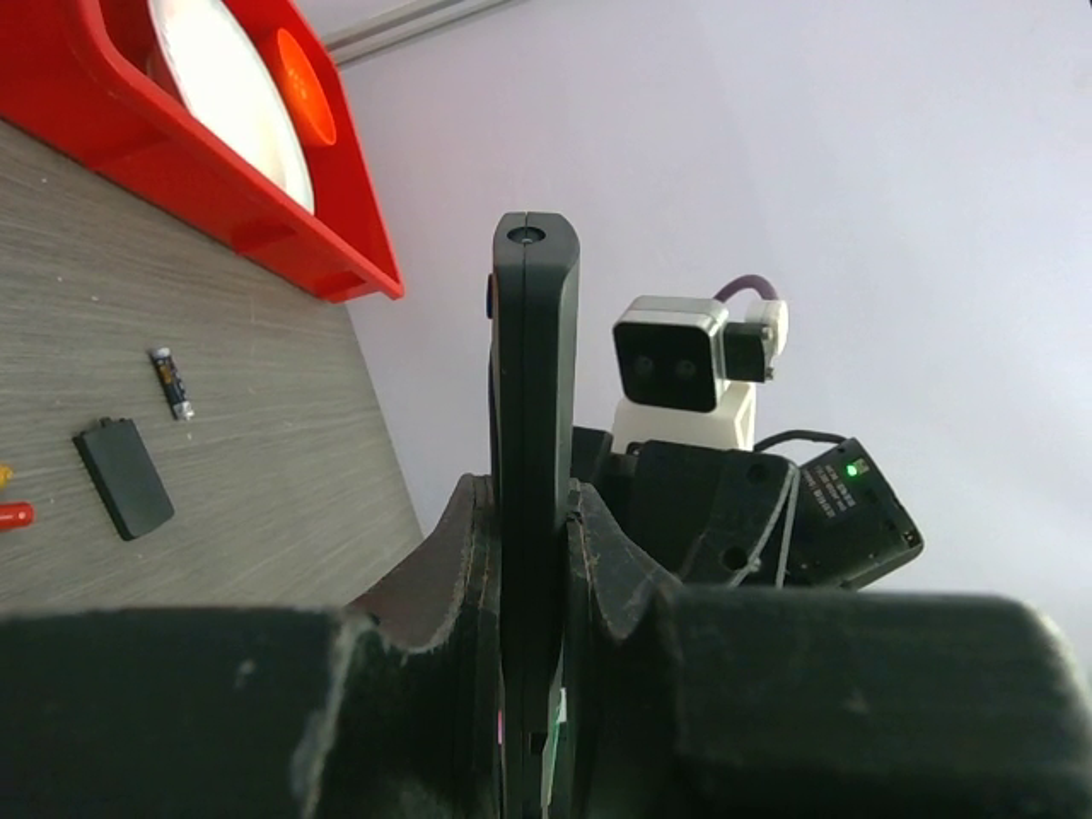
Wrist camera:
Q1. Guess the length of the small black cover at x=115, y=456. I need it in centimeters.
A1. I'd guess 5.8 cm.

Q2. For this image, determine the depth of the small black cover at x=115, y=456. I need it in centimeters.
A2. Its depth is about 32.3 cm.

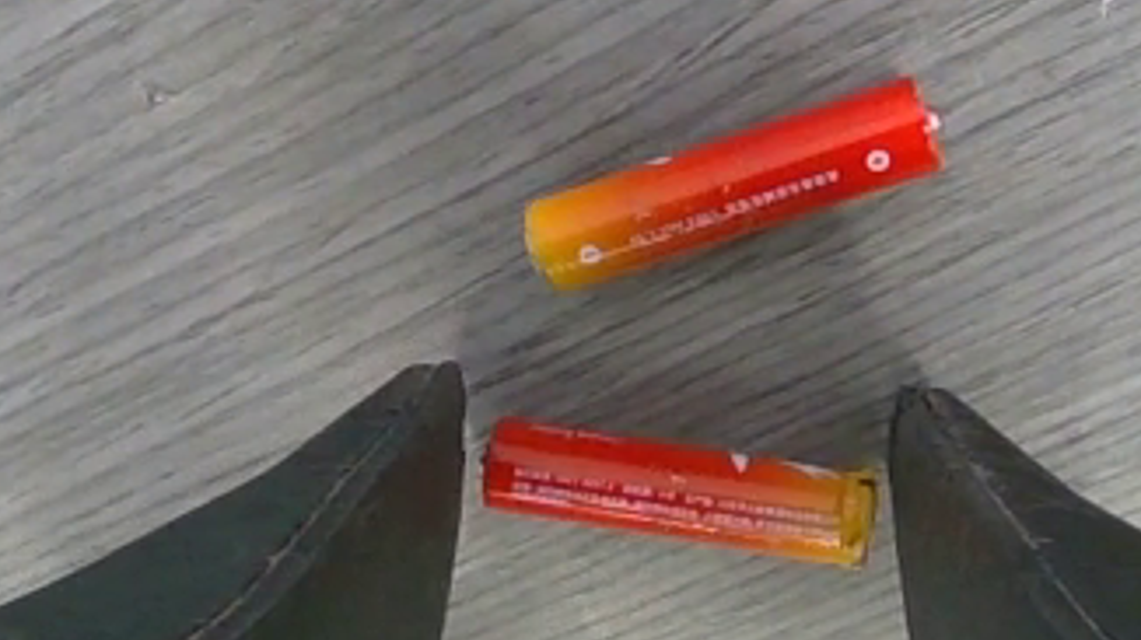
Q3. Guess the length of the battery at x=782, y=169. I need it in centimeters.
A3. I'd guess 4.3 cm.

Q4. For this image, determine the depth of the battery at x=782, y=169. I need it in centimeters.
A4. Its depth is about 13.6 cm.

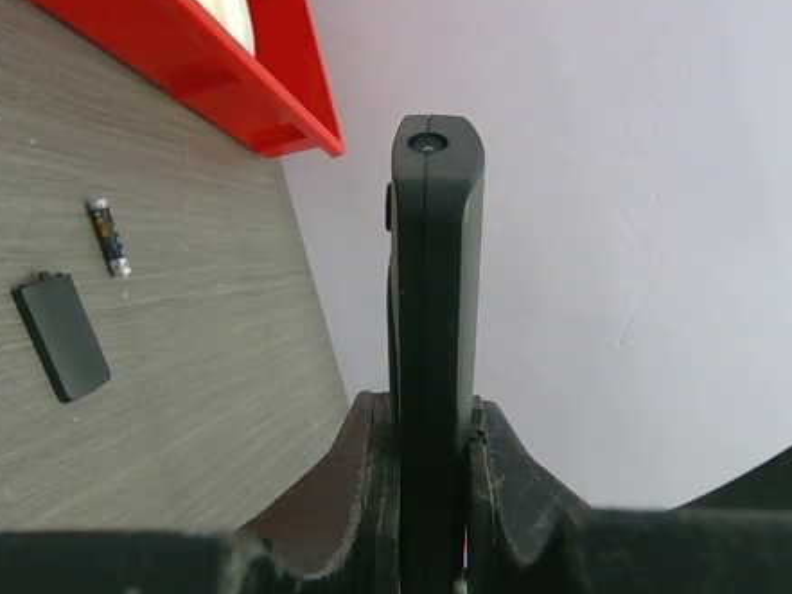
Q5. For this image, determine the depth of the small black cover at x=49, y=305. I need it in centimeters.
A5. Its depth is about 31.9 cm.

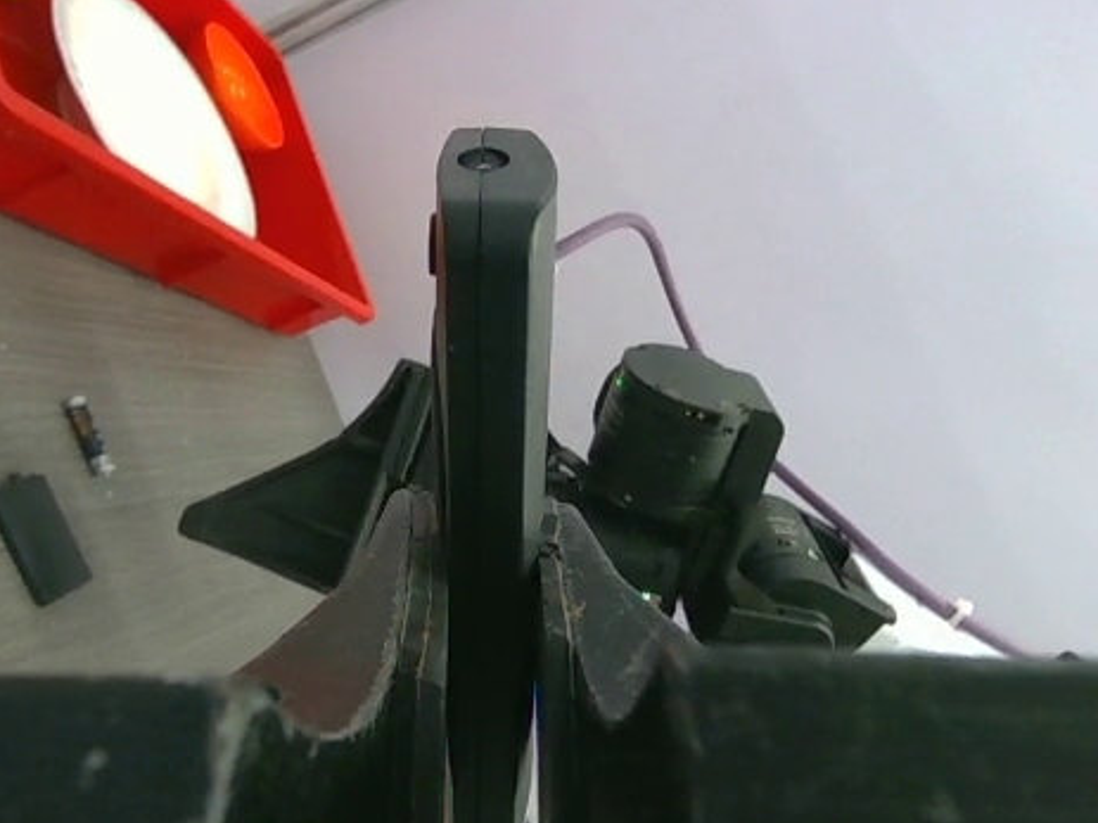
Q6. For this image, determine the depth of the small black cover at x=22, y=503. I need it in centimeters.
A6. Its depth is about 41.5 cm.

